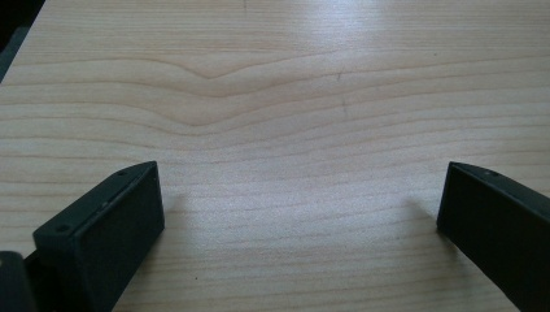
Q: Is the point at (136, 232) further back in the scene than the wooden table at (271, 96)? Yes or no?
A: no
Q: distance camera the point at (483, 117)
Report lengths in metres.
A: 0.116 m
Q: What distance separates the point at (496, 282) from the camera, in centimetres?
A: 6.8 cm
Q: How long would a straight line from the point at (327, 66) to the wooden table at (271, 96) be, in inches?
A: 1.2 in
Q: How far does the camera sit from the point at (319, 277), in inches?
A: 3.5 in
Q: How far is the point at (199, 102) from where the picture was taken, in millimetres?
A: 118 mm
